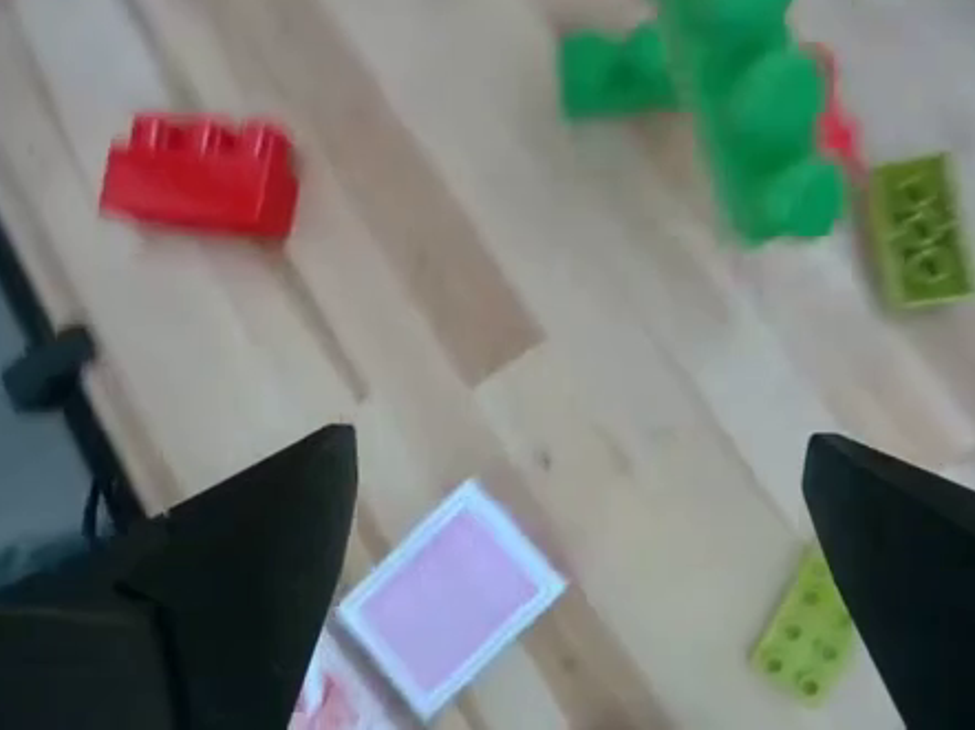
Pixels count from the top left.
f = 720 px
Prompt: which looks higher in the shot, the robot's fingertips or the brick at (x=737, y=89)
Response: the brick at (x=737, y=89)

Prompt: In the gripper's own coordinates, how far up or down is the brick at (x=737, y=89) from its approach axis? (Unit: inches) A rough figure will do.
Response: up: 2 in

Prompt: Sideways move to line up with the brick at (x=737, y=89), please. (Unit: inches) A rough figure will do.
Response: right: 2 in

